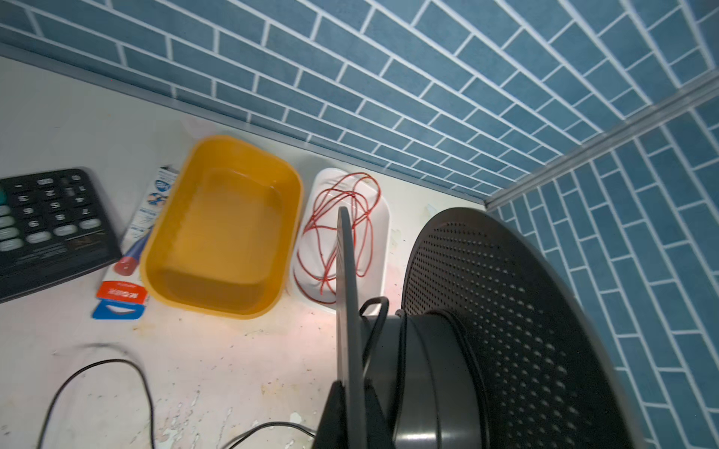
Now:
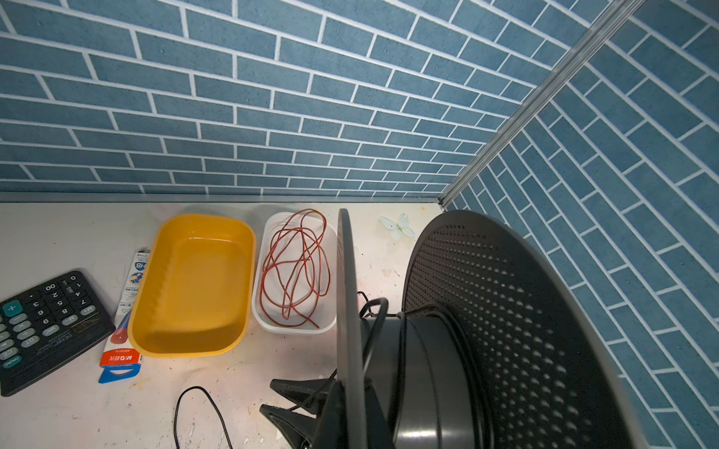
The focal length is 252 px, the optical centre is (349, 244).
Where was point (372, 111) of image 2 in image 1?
[471, 76]
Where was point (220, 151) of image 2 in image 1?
[280, 71]
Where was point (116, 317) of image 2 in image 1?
[124, 242]
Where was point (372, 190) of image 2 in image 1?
[424, 172]
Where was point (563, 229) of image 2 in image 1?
[629, 272]
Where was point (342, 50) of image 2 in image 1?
out of view
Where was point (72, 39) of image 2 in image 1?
out of view
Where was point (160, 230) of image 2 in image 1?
[196, 148]
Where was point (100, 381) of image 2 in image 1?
[93, 315]
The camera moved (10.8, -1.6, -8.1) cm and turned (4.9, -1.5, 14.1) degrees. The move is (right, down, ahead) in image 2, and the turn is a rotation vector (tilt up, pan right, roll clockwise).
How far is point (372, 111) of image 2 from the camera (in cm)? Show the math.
Same point in image 1: (471, 76)
Lens distortion: small, but non-square pixels can throw off triangulation
Estimated depth ≈ 54.9 cm
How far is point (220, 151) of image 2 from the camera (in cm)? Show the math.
Same point in image 1: (280, 71)
Lens distortion: small, but non-square pixels can throw off triangulation
Estimated depth ≈ 52.7 cm
